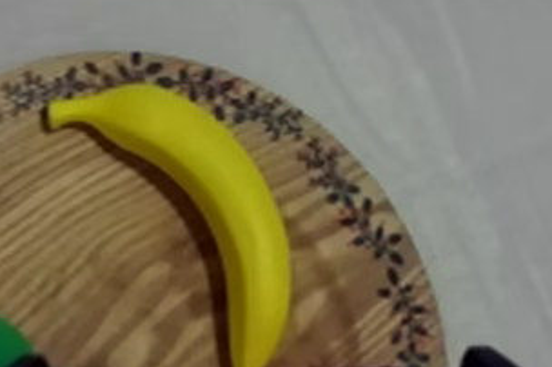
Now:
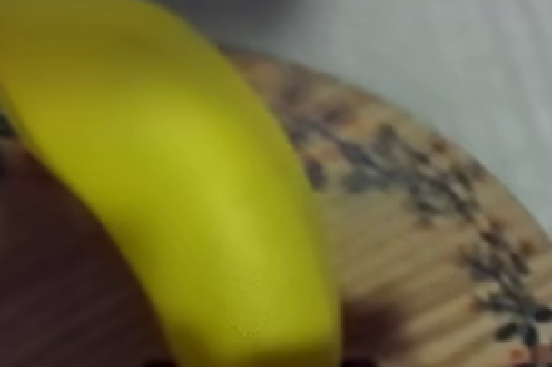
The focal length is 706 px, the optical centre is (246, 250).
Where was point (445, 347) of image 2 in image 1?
[298, 205]
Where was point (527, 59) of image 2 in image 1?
[323, 75]
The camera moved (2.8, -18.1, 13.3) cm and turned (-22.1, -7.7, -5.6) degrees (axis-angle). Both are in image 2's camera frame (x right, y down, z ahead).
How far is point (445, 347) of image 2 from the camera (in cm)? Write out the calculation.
Same point in image 1: (298, 205)
Lens distortion: too large to triangulate
Estimated depth ~ 19.2 cm
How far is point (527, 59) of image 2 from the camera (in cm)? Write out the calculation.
Same point in image 1: (323, 75)
Lens distortion: too large to triangulate
Estimated depth ~ 19.5 cm
